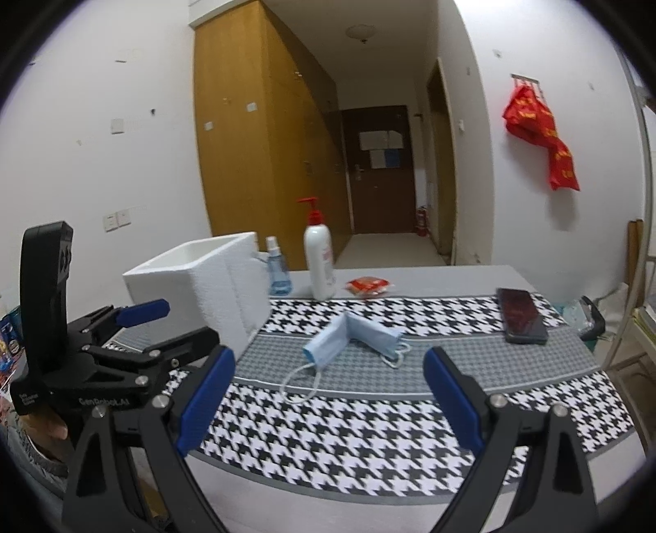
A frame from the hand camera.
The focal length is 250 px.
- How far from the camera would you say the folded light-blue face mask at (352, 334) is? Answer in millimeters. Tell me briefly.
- The folded light-blue face mask at (352, 334) lies at roughly 357 mm from the camera.
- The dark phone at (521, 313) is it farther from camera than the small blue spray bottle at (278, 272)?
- no
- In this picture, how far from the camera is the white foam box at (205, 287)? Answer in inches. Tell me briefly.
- The estimated depth of the white foam box at (205, 287) from the camera is 11.1 in.
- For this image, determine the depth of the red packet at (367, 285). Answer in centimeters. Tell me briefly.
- The red packet at (367, 285) is at a depth of 48.7 cm.
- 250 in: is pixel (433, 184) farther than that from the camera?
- no
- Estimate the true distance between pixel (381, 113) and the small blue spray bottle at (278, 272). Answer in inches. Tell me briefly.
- The straight-line distance between pixel (381, 113) and the small blue spray bottle at (278, 272) is 146.9 in.
